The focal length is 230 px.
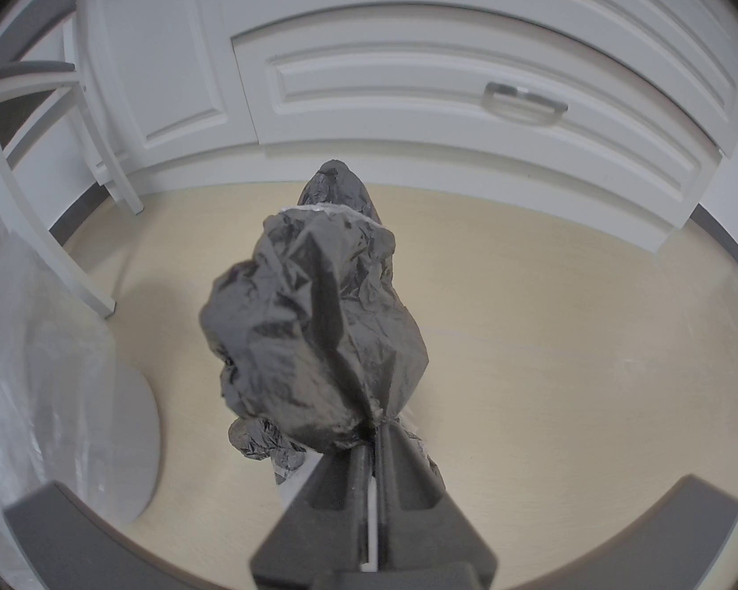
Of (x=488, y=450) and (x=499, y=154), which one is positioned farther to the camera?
(x=499, y=154)

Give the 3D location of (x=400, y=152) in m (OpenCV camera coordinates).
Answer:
(0.048, -0.218, 0.320)

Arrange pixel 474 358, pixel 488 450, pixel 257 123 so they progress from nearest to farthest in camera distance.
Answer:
pixel 488 450 < pixel 474 358 < pixel 257 123

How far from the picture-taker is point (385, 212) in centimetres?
32.5

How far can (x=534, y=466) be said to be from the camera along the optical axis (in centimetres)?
13.2

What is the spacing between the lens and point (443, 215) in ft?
1.051

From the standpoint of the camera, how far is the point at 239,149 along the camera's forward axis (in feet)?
1.182

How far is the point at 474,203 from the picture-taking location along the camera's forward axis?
1.112 feet

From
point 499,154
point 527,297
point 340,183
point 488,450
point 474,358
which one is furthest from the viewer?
point 499,154

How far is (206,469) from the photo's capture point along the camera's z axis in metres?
0.139

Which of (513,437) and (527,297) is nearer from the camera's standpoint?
(513,437)

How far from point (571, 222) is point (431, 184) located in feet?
0.856

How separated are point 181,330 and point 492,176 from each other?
476 mm

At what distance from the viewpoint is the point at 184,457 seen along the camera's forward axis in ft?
0.467

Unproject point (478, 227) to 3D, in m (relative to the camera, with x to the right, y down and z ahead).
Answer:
(0.154, -0.096, 0.302)

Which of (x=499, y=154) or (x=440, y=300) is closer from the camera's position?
(x=440, y=300)

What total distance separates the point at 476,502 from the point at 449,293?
0.628 ft

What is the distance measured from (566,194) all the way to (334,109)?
0.378 metres

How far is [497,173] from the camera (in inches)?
11.88

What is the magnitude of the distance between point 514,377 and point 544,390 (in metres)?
0.032

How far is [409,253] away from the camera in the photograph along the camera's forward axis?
0.274 meters

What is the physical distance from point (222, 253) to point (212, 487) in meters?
0.285

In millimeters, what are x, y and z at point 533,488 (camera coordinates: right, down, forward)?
(130, 150, 122)
